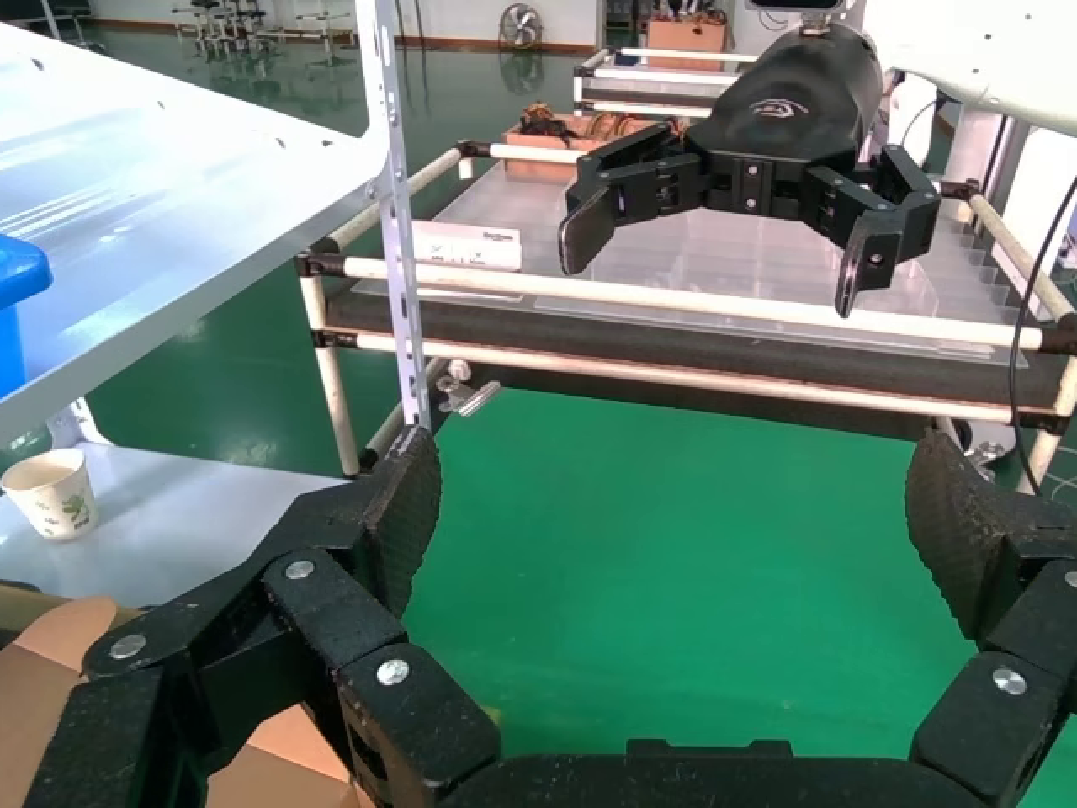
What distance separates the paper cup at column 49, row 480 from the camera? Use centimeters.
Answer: The depth is 77 cm.
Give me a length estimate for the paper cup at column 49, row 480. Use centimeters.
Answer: It comes to about 9 cm.
